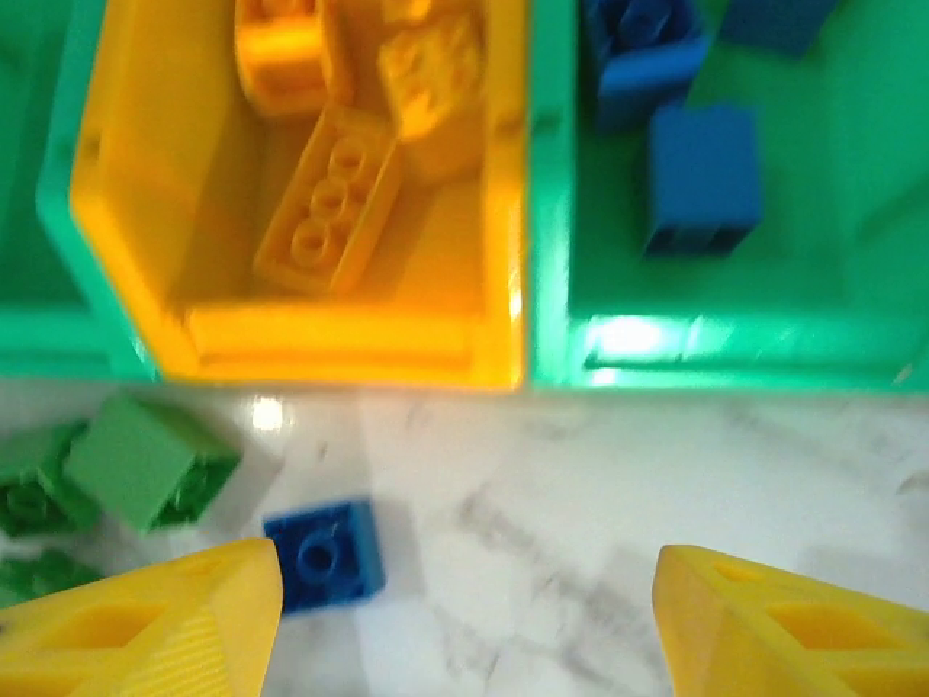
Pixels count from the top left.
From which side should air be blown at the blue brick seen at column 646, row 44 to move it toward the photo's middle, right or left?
right

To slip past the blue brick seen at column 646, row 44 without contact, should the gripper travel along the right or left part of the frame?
left

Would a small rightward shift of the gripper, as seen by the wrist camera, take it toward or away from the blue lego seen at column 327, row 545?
away from

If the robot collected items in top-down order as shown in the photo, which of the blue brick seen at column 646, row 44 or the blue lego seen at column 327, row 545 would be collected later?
the blue lego

